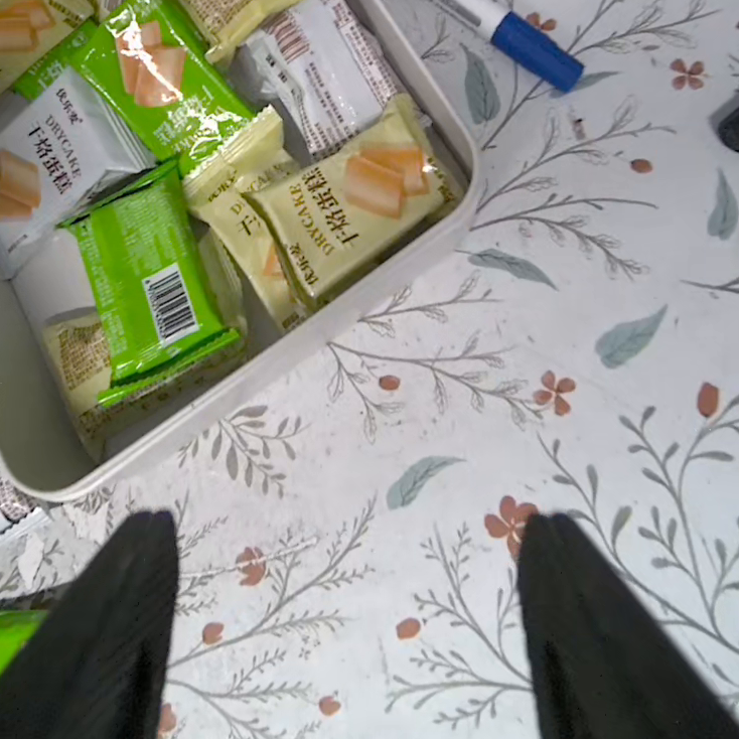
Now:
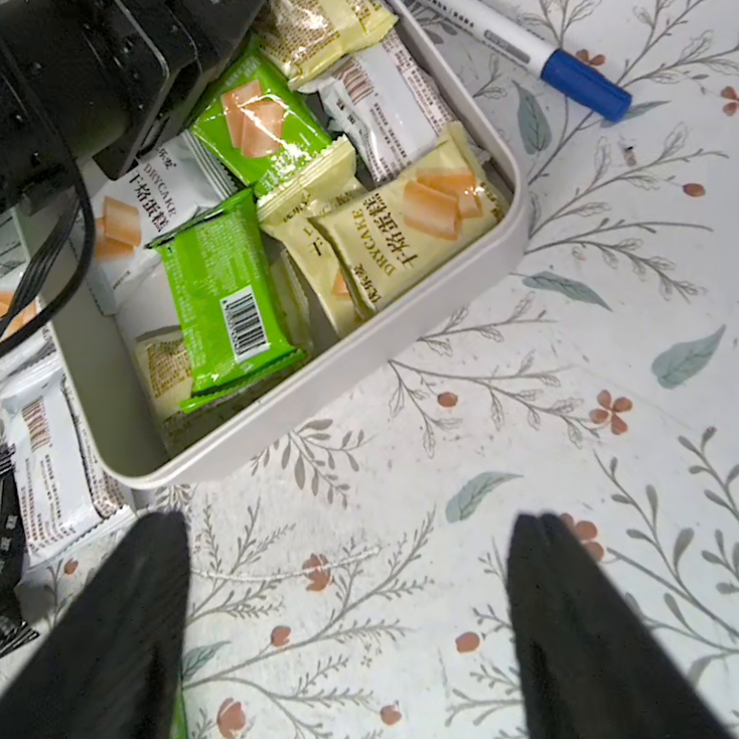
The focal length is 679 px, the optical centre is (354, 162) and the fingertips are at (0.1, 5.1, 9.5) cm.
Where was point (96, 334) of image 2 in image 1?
out of view
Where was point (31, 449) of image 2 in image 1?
out of view
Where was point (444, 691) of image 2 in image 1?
[384, 678]
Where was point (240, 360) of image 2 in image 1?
[165, 345]
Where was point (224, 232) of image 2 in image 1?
[145, 207]
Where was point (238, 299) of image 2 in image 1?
[163, 279]
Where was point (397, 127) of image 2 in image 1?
[334, 88]
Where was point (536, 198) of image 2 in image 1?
[483, 172]
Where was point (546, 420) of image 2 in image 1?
[489, 402]
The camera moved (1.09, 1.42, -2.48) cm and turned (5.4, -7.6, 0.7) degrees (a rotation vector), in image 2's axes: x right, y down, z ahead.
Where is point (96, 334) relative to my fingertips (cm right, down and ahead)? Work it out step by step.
Match in image 1: out of view, so can't triangulate
Depth by eye ≈ 30.0 cm
Right of the camera ≈ -11.4 cm
Down from the camera ≈ 7.1 cm
Offset = (right, down, depth) - fingertips = (-11.4, 7.1, 30.0) - (0.1, 5.1, 9.5) = (-11.5, 2.0, 20.5) cm
If I closed now, would that point be between the fingertips? no
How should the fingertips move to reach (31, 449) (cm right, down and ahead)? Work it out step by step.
Match in image 1: out of view, so can't triangulate
Depth by eye ≈ 29.9 cm
Right of the camera ≈ -14.2 cm
Down from the camera ≈ 11.8 cm
Offset = (right, down, depth) - fingertips = (-14.2, 11.8, 29.9) - (0.1, 5.1, 9.5) = (-14.3, 6.7, 20.4) cm
If I closed now, would that point be between the fingertips? no
